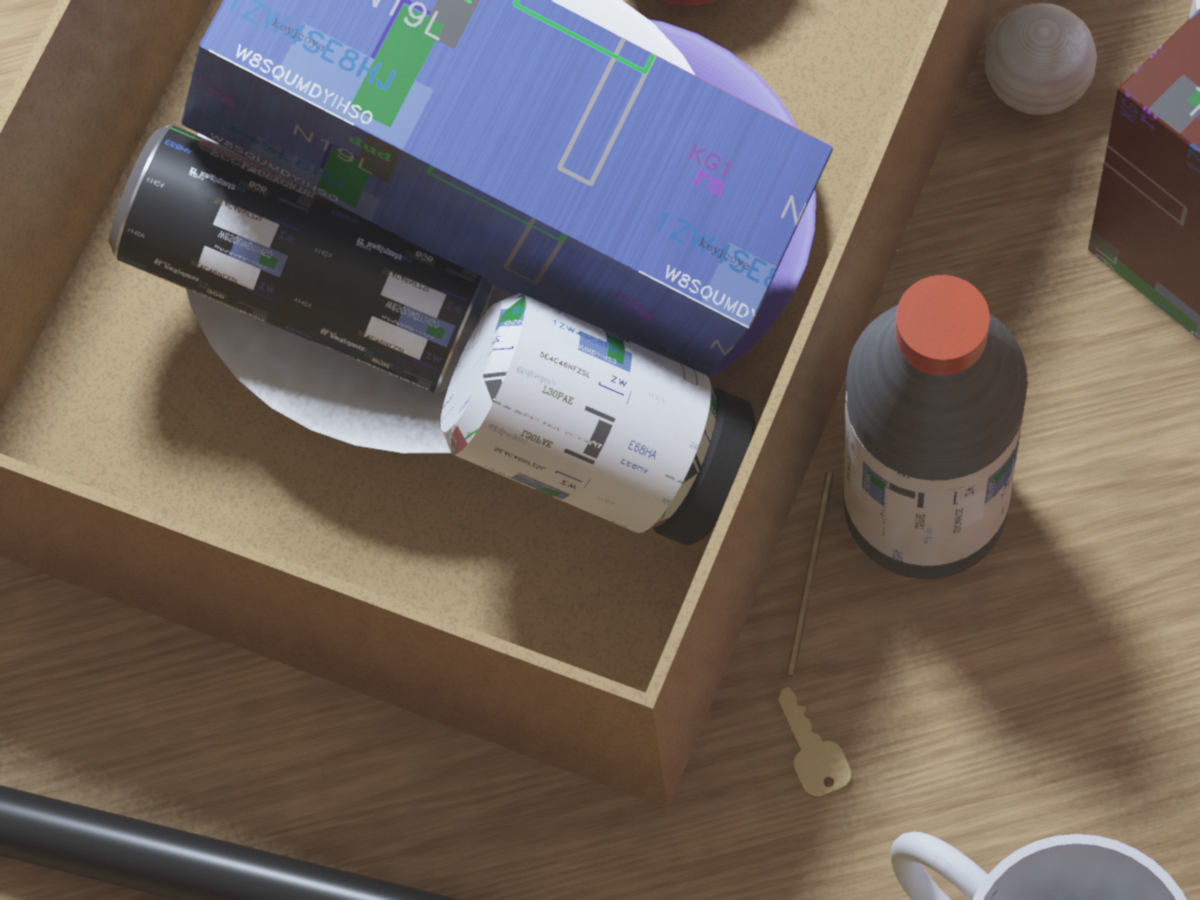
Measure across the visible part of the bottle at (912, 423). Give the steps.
Actual size: about 6.0 cm
Endpoints: (845, 414), (1019, 439)
Size in pixels = sqrt((1019 - 845)^2 + (439 - 414)^2) = 176 px
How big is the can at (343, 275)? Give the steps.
Actual size: about 13.3 cm
Endpoints: (126, 184), (473, 330)
Size in pixels = sqrt((473 - 126)^2 + (330 - 184)^2) = 376 px
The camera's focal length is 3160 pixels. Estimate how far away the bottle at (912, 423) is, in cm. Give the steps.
Depth = focal length * actual size / size in pixels = 3160 * 6.0 / 176 = 107.7 cm
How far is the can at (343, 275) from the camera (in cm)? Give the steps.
Depth = focal length * actual size / size in pixels = 3160 * 13.3 / 376 = 111.8 cm
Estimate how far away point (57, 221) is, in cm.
119.9
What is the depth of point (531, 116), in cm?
107.3
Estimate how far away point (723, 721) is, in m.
1.148
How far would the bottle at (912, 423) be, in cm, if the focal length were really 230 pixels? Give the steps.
Depth = focal length * actual size / size in pixels = 230 * 6.0 / 176 = 7.8 cm
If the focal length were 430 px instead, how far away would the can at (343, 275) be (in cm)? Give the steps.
Depth = focal length * actual size / size in pixels = 430 * 13.3 / 376 = 15.2 cm
